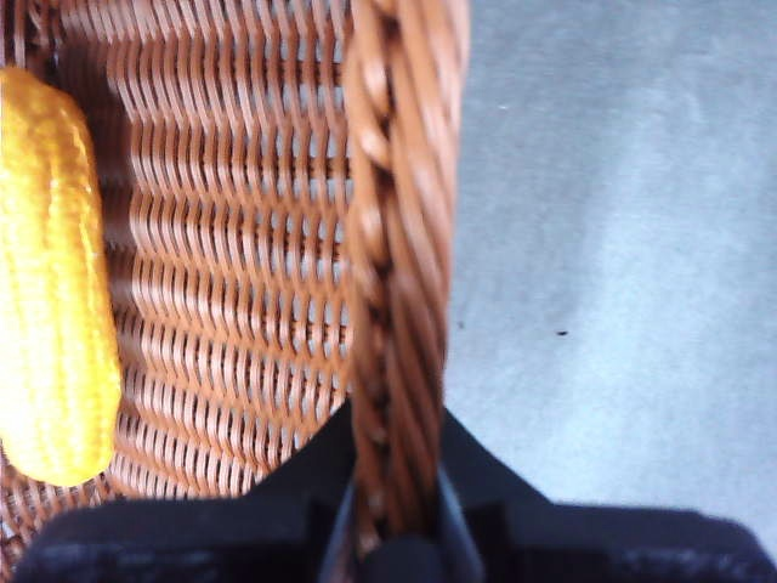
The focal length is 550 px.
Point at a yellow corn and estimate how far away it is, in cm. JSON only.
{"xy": [49, 279], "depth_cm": 18.8}
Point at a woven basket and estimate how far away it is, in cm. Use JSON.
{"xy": [220, 243], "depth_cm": 18.6}
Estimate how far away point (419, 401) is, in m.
0.09
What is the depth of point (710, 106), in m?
0.27
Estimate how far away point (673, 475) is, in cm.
30.6
